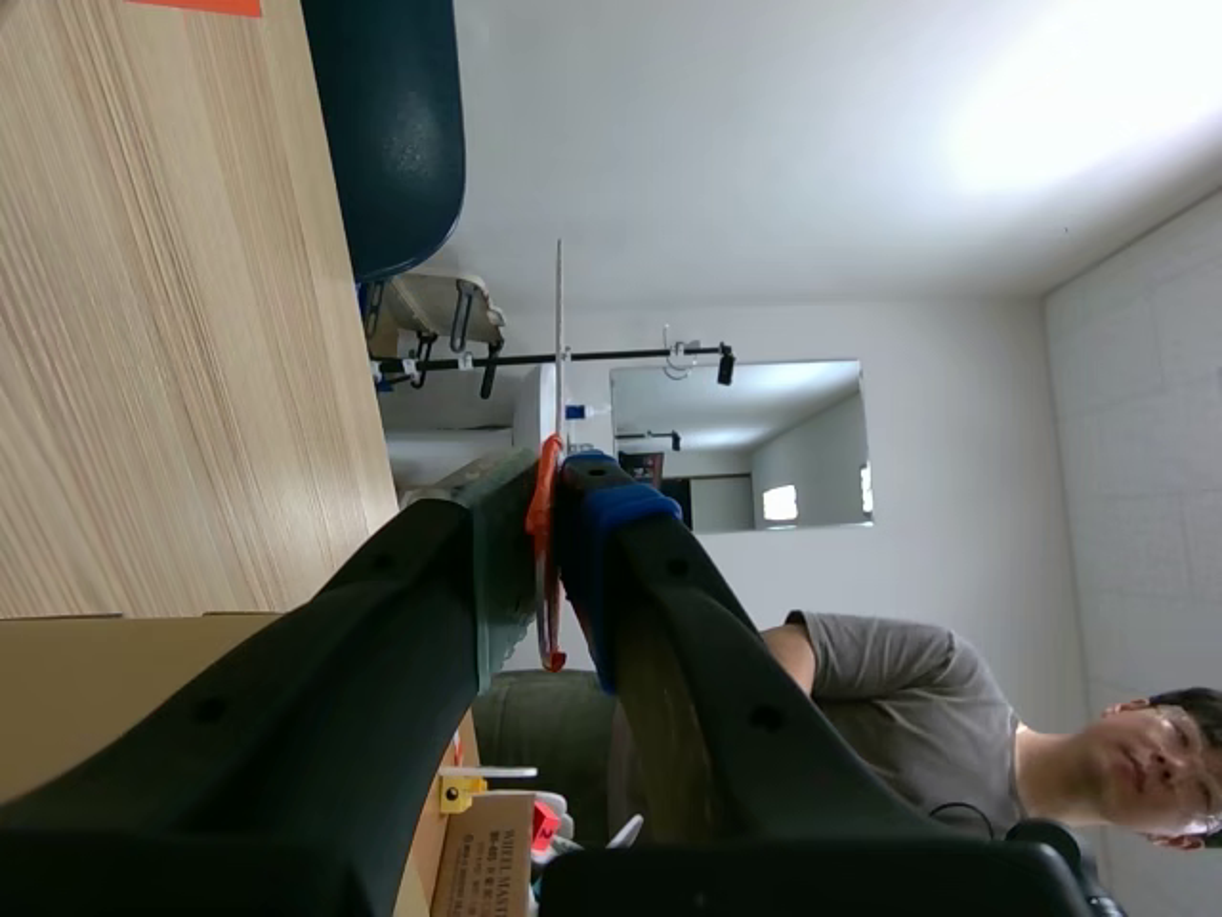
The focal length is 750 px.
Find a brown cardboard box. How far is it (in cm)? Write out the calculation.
Pixel: (485, 858)
Edges: (444, 854), (530, 858)
Size in the image = √((530 − 444)² + (858 − 854)²) = 86 px
Physical size ≈ 7.7 cm
Depth = focal length × physical size / size in the image = 750 × 7.7 / 86 = 67.2 cm
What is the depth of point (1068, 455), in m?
2.48
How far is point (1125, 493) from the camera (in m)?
2.22
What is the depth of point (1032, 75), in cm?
137.0
